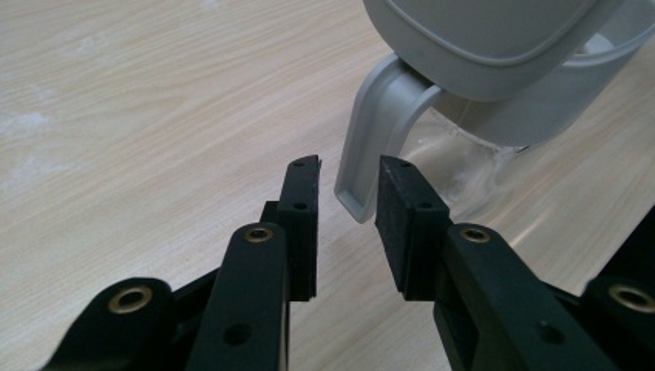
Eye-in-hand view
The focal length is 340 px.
Input: The spot at (518, 99) to the spot at (74, 118), how far? (Unit: m)
Output: 0.243 meters
Input: distance camera the spot at (33, 334)
(Unit: m)
Output: 0.140 meters
Input: Depth to the spot at (90, 351), please. (Unit: m)
Output: 0.050 meters
Input: If you stretched a string from the spot at (349, 326) straight to the spot at (33, 334), how long would it be? (Unit: m)
Output: 0.134 meters
